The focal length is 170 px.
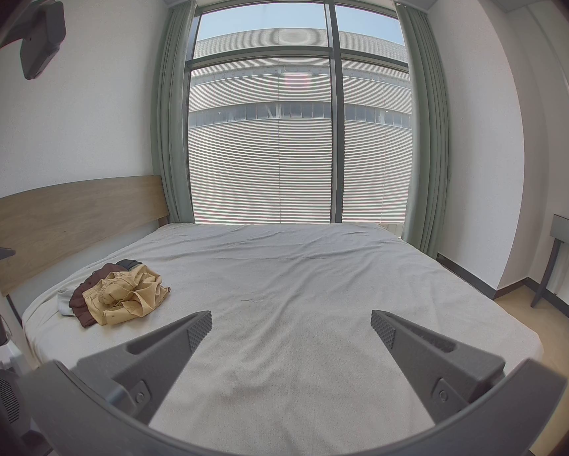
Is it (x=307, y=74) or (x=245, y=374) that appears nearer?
(x=245, y=374)

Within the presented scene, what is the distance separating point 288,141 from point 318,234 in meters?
0.88

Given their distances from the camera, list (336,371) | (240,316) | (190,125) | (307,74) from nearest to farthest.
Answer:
(336,371) → (240,316) → (307,74) → (190,125)

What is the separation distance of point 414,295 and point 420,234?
3.921 ft

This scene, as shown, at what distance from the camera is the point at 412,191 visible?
50.69 inches

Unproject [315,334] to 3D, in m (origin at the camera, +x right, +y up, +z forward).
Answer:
(0.079, -0.271, 0.392)

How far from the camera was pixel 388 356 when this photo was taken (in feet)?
0.95

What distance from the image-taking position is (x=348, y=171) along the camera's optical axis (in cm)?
138.4

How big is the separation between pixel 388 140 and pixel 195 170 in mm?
1827

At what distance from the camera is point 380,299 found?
0.49m

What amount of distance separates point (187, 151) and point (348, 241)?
160.8 centimetres

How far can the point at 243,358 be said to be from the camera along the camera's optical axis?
0.34 metres

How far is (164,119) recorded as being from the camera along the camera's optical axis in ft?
3.94

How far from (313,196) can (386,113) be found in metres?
1.05

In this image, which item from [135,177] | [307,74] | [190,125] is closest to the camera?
[135,177]

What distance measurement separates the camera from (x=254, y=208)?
5.234 ft

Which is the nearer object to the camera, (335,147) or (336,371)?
(336,371)

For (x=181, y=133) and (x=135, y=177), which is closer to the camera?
(x=135, y=177)

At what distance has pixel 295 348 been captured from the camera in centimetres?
35.9

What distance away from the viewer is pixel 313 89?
130.2 centimetres

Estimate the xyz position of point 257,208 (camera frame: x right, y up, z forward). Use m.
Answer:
(-0.249, 0.184, 1.595)

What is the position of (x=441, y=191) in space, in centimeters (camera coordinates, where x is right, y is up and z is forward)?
(143.1, 33.0, 119.6)

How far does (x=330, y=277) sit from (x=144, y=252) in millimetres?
1044
